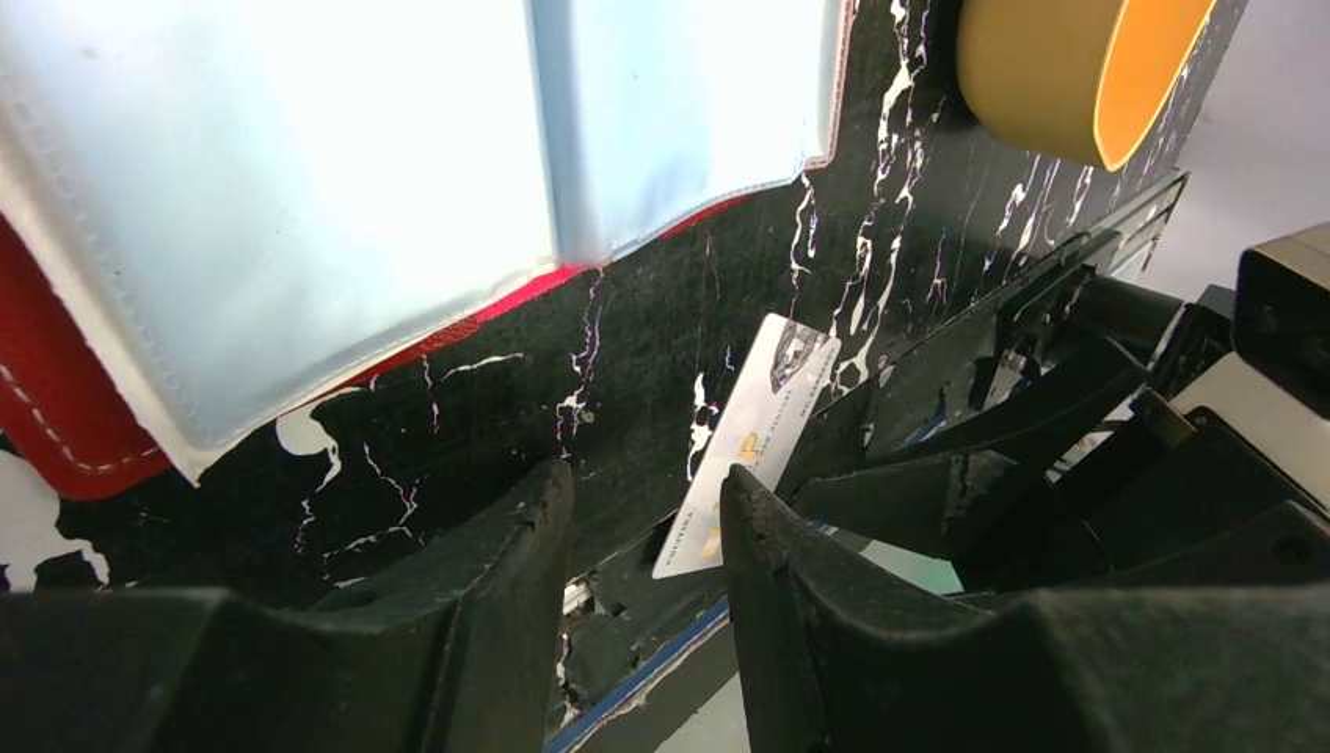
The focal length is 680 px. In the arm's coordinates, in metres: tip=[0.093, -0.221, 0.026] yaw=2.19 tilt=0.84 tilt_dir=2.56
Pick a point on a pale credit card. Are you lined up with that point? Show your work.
Pale credit card: pixel (791, 356)
Spot straight below the gripper: (602, 437)
Offset right in the picture ≈ 0.076 m
Offset up in the picture ≈ -0.011 m, ignoring height (the point only appears above the landing spot because of the viewpoint)
Picture right, in the arm's axes = (cos(yaw), sin(yaw)) = (cos(2.19), sin(2.19)) = (-0.580, 0.814)
Picture up, in the arm's axes = (-sin(yaw), cos(yaw)) = (-0.814, -0.580)
Move = offset right × picture right + offset up × picture up = 0.076 × (-0.580, 0.814) + (-0.011) × (-0.814, -0.580) = (-0.035, 0.068) m
Goal = tip + move = (0.093, -0.221) + (-0.035, 0.068) = (0.058, -0.153) m
Length of the move = √((-0.035)² + 0.068²) = 0.076 m
Lined up (within 0.02 m)? 0.076 ≥ 0.02, so no
